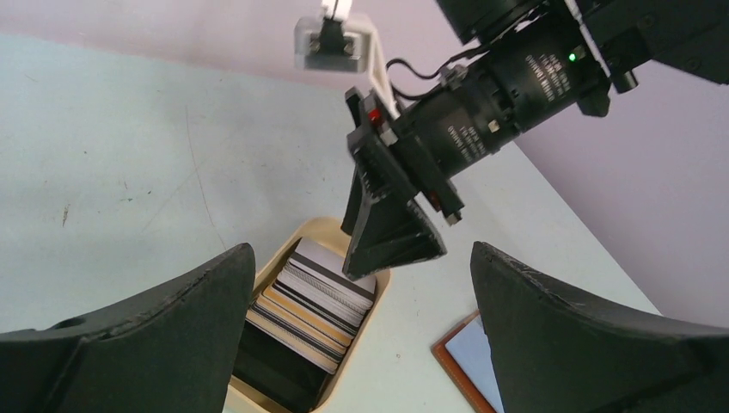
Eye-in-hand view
| left/right shift for the tan tray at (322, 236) | left by 4 centimetres |
| estimated depth of the tan tray | 39 centimetres |
